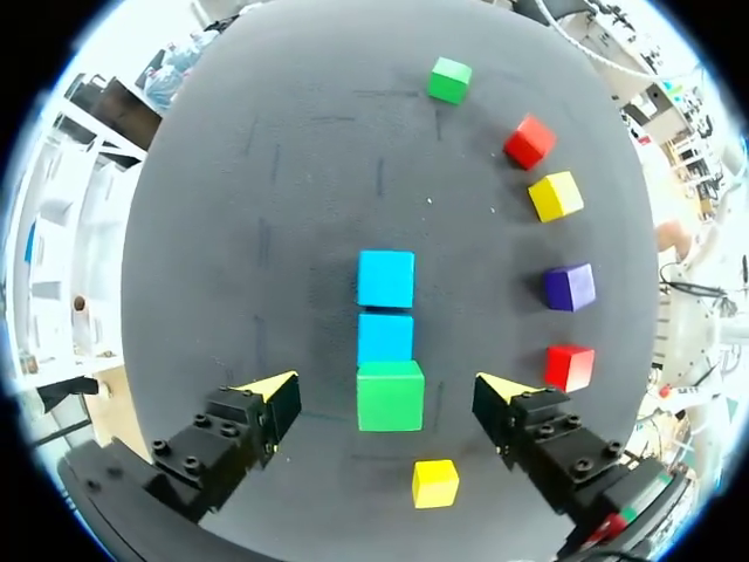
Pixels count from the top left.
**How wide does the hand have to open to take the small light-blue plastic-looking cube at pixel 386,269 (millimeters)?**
30 mm.

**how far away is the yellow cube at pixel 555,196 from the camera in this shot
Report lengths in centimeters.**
14.1 cm.

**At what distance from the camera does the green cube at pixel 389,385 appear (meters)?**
0.105 m.

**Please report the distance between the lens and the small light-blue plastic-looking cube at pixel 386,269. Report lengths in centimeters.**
13.5 cm.

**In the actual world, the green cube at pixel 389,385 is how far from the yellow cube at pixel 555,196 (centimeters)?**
17.0 cm.

